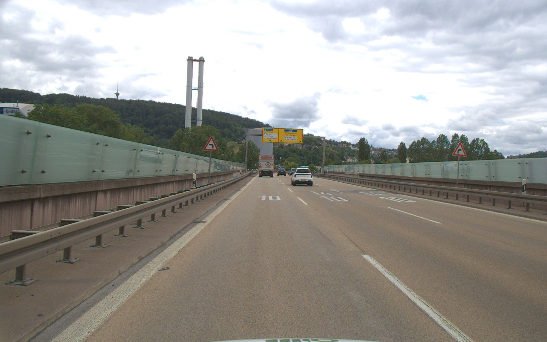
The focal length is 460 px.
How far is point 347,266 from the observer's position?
7.48m

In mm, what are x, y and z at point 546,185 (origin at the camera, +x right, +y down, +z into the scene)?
(10719, 667, 18356)

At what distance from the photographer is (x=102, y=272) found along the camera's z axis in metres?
6.45

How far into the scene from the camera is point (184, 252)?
8.49 metres

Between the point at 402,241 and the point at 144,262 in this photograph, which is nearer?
the point at 144,262

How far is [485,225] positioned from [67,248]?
1166 cm

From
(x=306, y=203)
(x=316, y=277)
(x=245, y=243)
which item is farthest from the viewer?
(x=306, y=203)

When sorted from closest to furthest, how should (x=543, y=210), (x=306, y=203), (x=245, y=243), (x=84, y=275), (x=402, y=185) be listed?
(x=84, y=275)
(x=245, y=243)
(x=543, y=210)
(x=306, y=203)
(x=402, y=185)

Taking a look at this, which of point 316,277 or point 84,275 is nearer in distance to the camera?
point 84,275

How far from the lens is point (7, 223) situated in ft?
23.0

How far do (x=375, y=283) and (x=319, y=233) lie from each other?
4.93 m

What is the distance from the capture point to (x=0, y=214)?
6759 mm

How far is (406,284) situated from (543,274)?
2.47m

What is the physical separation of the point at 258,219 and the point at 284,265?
23.1ft

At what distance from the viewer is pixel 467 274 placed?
23.0 ft

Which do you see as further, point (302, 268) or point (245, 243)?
point (245, 243)

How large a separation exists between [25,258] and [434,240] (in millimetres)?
8390

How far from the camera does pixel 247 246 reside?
9.26 metres

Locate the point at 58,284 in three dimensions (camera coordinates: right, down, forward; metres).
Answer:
(-2.72, 1.37, 5.70)

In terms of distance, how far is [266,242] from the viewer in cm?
980

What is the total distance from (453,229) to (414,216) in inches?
132

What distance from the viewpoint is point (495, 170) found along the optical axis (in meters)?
22.5

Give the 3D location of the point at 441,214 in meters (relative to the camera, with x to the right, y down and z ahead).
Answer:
(6.04, 1.61, 16.95)
